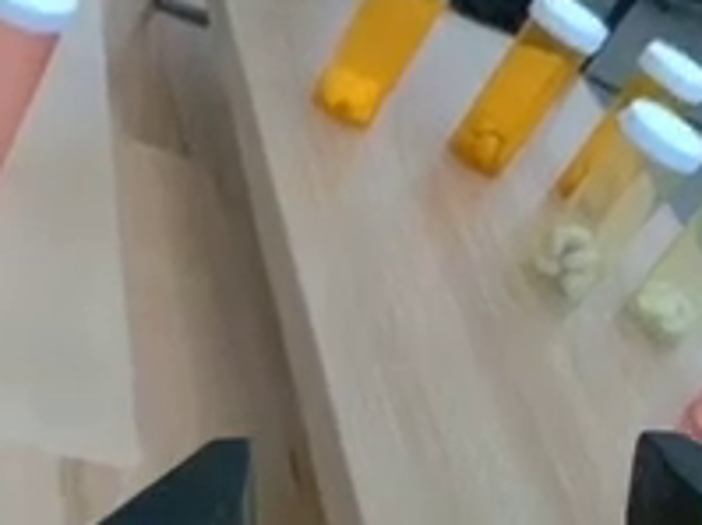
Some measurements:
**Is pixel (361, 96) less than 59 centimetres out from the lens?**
yes

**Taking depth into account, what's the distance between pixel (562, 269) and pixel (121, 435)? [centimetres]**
15.1 centimetres

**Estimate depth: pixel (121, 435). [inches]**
11.2 inches

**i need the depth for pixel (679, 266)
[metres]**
0.371 metres

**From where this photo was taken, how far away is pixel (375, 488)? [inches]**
9.6 inches

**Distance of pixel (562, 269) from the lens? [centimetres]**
36.0 centimetres

